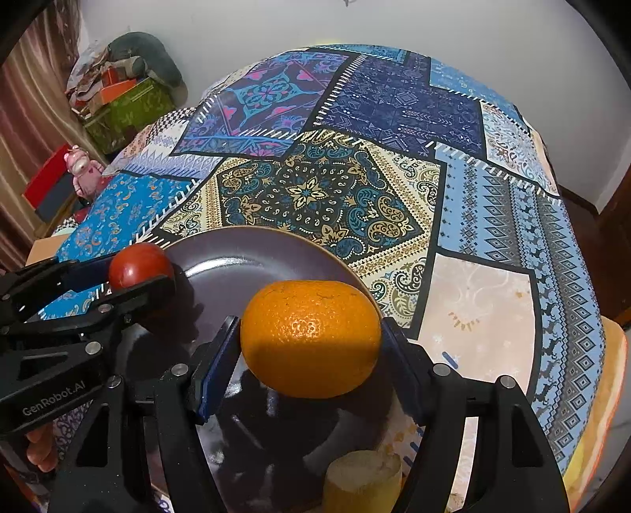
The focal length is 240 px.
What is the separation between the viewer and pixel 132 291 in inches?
3.86

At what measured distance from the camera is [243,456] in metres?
0.10

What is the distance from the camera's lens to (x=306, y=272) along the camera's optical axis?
0.16 meters

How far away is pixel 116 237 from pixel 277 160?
200 millimetres

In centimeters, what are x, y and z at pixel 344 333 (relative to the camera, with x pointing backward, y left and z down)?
(-9.0, -1.4, 2.7)

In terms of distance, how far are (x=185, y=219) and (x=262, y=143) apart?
0.12 meters

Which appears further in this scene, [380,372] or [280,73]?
[280,73]

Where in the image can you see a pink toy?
[83,169]

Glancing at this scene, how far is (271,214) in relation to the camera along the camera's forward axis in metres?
0.20

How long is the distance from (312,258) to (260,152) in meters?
0.16

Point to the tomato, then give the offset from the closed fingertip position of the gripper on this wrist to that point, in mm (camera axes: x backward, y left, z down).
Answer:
(138,266), offset (14, 98, -34)

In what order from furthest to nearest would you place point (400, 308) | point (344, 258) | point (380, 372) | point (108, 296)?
point (344, 258)
point (400, 308)
point (380, 372)
point (108, 296)

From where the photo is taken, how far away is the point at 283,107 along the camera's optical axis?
10.88 inches

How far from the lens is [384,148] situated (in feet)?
0.74

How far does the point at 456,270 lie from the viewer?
0.536 feet

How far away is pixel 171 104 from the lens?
1.12 metres

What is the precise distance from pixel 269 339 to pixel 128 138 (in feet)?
3.72

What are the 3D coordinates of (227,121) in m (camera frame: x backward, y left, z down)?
(-0.296, 0.116, -0.202)

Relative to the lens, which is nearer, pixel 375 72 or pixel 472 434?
pixel 472 434
